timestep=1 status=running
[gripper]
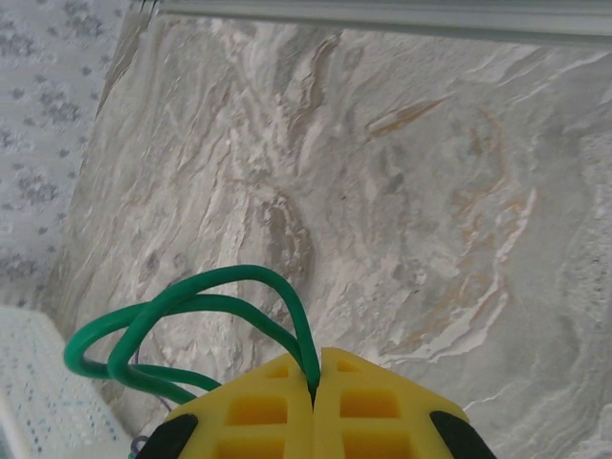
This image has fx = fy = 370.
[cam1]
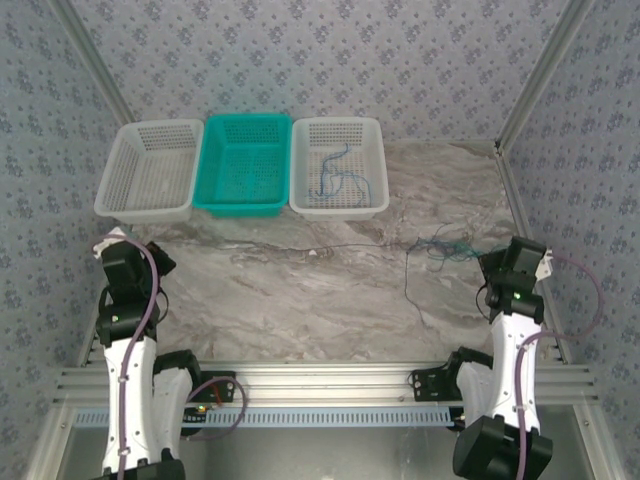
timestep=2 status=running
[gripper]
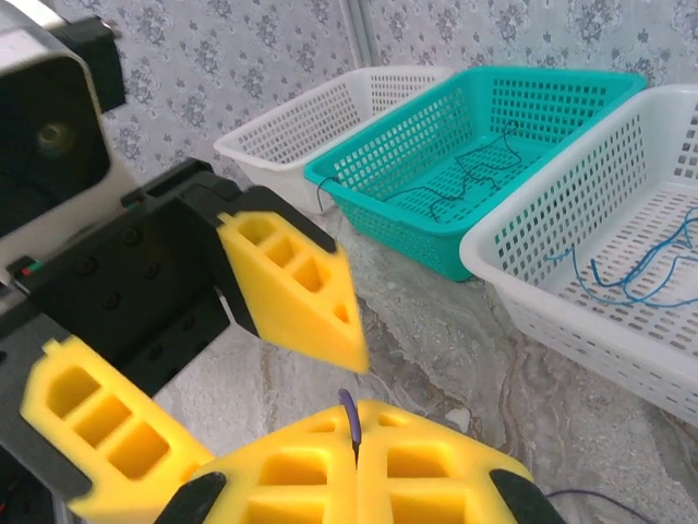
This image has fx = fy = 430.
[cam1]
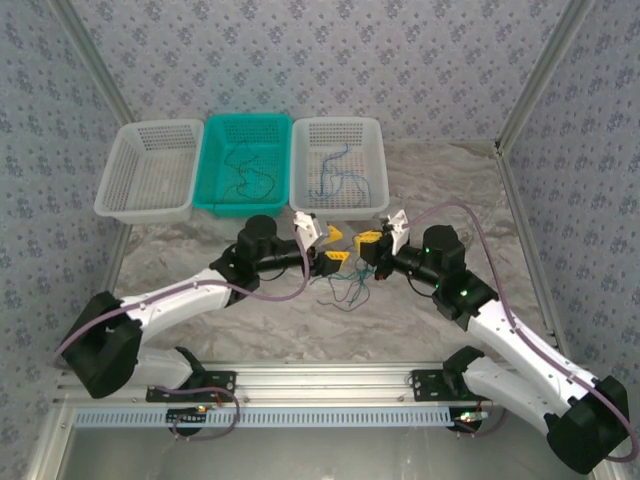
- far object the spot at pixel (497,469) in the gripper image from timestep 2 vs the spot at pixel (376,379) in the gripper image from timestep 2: the spot at pixel (376,379) in the gripper image from timestep 2
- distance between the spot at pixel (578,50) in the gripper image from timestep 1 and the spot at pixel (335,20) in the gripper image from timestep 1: 6 inches
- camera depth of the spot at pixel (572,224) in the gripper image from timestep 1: 7 inches
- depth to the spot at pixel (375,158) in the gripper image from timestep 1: 10 inches
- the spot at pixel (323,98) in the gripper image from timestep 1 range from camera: 11 inches
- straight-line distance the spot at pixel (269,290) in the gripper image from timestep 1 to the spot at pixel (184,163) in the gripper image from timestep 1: 7 inches
